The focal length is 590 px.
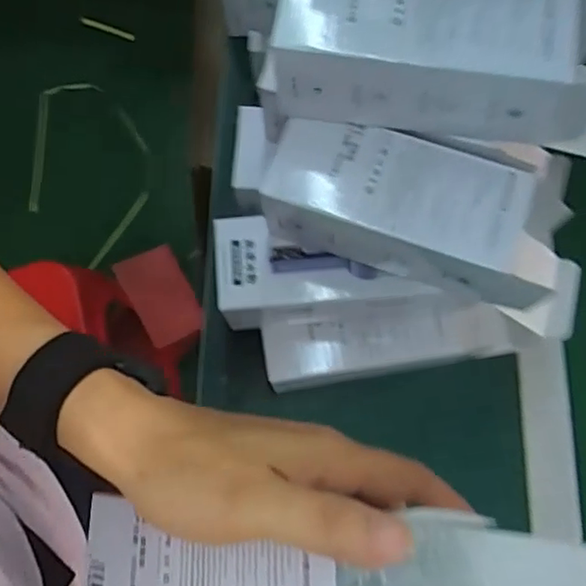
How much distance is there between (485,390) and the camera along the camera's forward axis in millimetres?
552

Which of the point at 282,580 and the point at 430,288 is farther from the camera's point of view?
the point at 430,288

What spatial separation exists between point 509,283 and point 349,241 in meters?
0.10

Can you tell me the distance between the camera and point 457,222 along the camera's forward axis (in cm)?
35.8

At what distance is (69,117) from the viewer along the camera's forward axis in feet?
5.14

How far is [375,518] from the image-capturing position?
0.20 meters

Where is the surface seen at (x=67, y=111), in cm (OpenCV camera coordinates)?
(-59.4, -47.7, 155.4)

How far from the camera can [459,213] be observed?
1.181 feet

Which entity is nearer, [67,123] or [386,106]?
[386,106]

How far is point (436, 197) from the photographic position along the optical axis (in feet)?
1.20

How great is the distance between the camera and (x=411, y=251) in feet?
1.21

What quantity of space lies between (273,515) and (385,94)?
248 millimetres

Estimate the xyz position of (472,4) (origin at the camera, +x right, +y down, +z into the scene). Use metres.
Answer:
(0.098, -0.157, 0.322)

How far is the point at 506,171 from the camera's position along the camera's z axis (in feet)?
1.21

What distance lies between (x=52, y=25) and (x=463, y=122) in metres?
1.90

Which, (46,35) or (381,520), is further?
(46,35)

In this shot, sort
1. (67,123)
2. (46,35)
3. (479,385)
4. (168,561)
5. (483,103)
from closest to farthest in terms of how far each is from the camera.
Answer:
(168,561) → (483,103) → (479,385) → (67,123) → (46,35)

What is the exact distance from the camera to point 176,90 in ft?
4.92

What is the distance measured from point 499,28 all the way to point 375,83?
70mm

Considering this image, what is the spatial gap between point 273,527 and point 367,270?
24.9 centimetres

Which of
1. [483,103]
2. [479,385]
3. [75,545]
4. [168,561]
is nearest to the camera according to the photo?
[168,561]

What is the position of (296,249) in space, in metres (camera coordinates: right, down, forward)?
(0.003, -0.033, 0.440)

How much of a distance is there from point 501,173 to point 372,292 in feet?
0.39
